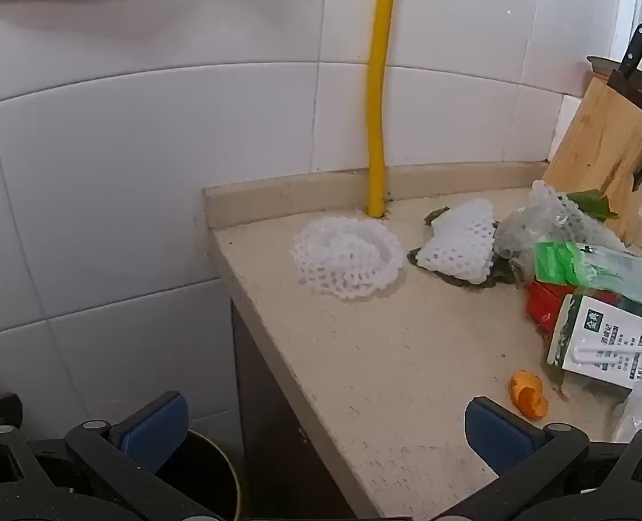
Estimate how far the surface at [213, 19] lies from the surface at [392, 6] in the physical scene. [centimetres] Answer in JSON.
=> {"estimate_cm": 18.2}
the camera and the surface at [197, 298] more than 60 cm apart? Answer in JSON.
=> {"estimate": false}
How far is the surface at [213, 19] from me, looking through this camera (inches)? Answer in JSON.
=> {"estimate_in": 13.4}
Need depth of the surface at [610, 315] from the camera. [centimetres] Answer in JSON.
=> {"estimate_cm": 24.7}
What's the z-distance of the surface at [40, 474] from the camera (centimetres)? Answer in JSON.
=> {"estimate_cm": 5.8}
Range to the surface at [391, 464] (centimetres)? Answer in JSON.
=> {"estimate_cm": 22.2}
